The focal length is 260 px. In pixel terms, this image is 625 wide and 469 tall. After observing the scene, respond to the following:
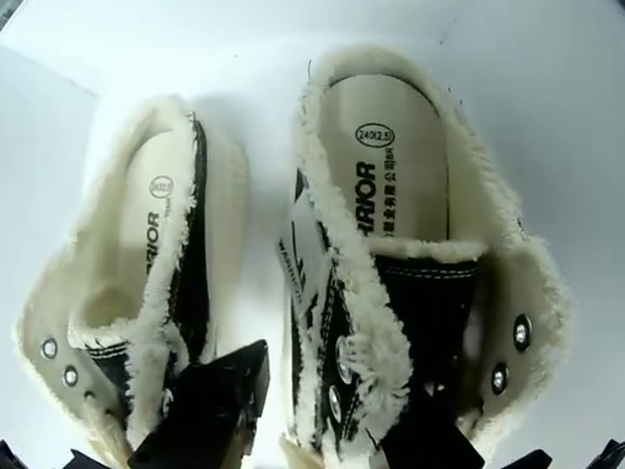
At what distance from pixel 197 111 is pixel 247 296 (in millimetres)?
119

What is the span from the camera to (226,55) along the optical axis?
13.9cm

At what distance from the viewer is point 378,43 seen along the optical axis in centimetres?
13.7

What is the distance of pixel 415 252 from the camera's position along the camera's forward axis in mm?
68

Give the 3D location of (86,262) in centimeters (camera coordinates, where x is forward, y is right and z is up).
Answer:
(9.1, -11.1, -1.1)

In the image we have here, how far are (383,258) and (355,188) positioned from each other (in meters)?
0.048

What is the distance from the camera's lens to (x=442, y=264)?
0.066 metres

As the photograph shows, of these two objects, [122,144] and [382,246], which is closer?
[382,246]

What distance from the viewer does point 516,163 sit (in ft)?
0.453

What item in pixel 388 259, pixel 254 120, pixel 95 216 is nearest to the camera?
pixel 388 259

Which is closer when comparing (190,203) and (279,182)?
(190,203)

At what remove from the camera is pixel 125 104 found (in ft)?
0.464

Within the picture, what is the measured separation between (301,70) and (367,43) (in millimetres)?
51

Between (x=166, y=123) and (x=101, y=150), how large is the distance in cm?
9.0

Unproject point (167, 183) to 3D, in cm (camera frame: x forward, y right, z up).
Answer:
(11.4, -7.2, 2.7)

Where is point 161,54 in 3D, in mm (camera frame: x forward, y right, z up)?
(139, -114, 143)

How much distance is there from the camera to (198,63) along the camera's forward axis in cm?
14.0

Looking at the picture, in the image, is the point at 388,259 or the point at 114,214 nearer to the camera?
the point at 388,259

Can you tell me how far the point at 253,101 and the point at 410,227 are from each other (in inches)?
4.48

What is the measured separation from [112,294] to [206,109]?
12.1cm

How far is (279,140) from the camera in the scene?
13.9 cm

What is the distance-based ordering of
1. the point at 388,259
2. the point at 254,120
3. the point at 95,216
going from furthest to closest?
the point at 254,120 > the point at 95,216 > the point at 388,259

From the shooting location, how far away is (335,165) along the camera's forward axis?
0.353 ft
